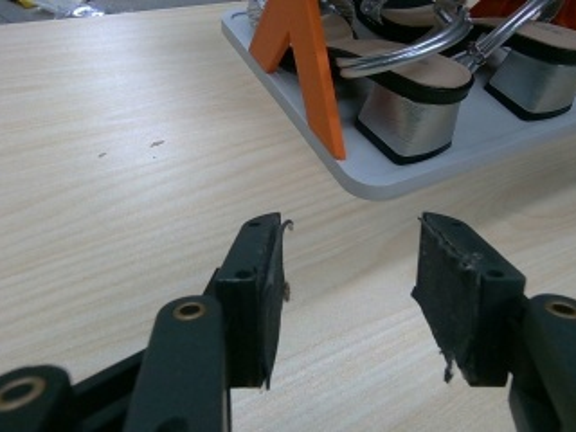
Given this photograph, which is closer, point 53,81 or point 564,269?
point 564,269

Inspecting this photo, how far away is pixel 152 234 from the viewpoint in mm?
211

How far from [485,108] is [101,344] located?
288 mm

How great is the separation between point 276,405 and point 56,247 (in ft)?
0.45

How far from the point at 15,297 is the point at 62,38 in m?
0.26

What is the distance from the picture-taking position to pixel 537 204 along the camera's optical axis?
0.789 feet

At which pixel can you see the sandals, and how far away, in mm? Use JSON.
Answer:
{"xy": [407, 99], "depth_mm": 218}

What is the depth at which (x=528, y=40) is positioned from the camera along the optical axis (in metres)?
0.25

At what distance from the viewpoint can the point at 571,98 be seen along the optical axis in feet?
0.89

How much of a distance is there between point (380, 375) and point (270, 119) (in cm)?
18.8

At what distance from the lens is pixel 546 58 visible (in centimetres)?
24.7

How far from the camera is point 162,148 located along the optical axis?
256 mm

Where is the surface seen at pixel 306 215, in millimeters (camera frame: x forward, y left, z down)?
(220, -11, 0)

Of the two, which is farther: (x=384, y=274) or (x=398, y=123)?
(x=398, y=123)

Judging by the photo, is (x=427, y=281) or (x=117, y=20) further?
(x=117, y=20)

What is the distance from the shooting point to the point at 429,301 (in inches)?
3.69

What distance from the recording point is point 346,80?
0.30 metres

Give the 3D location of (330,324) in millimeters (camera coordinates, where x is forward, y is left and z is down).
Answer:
(175, -19, 49)
